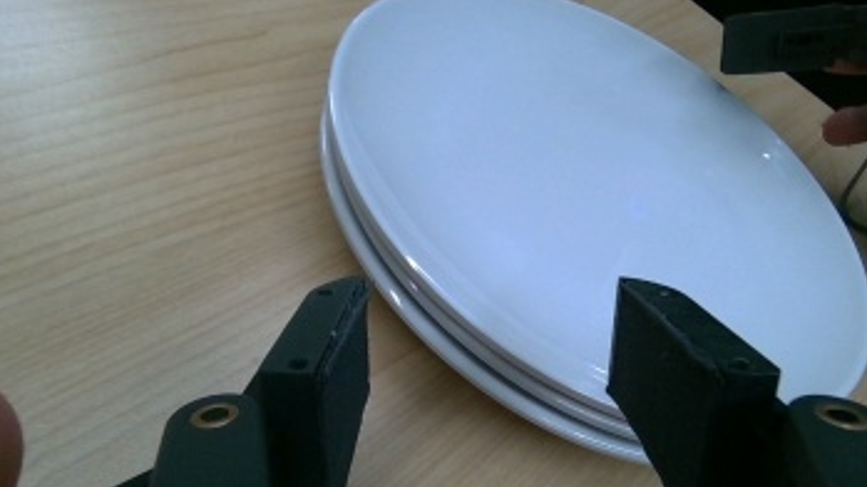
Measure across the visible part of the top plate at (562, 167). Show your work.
True span ≈ 19.4 cm
Edge pixels: (348, 32), (848, 389)
Span in pixels = √((848 − 348)² + (389 − 32)²) = 614 px
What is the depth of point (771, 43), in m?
0.222
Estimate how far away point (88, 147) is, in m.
0.154
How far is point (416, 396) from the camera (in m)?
0.145
